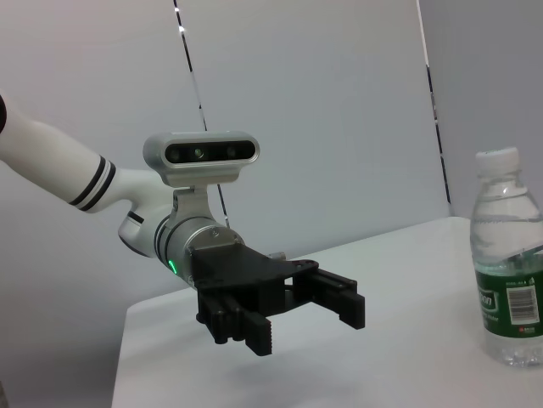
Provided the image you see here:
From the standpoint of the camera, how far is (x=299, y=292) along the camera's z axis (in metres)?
0.39

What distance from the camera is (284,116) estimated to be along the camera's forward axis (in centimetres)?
87.6

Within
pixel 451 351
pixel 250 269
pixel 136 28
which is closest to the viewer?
pixel 250 269

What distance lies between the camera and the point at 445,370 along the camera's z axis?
0.45 metres

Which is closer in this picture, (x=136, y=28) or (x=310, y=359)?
(x=310, y=359)

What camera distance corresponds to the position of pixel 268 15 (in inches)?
33.32

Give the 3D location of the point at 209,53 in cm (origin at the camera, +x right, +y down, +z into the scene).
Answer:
(-11.1, -24.7, 83.9)

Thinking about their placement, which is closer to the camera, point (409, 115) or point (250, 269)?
point (250, 269)

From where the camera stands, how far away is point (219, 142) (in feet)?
1.36

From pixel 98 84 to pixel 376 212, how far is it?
1.694 ft

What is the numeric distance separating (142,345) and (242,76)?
45.3 cm

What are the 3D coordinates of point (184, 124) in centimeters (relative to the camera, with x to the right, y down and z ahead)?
(-15.3, -13.3, 84.9)

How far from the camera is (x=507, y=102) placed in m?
0.74

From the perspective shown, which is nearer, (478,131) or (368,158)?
(478,131)

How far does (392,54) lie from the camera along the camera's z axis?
891mm

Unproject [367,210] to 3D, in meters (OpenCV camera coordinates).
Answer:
(0.164, 0.009, 0.927)

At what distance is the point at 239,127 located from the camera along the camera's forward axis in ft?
2.84

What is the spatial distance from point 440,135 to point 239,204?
380 millimetres

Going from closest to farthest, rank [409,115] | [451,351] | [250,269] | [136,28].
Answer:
[250,269], [451,351], [136,28], [409,115]

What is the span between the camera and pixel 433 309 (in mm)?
574

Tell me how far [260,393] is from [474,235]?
236 millimetres

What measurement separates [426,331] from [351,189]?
420mm

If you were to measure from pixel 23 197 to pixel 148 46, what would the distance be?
1.006ft
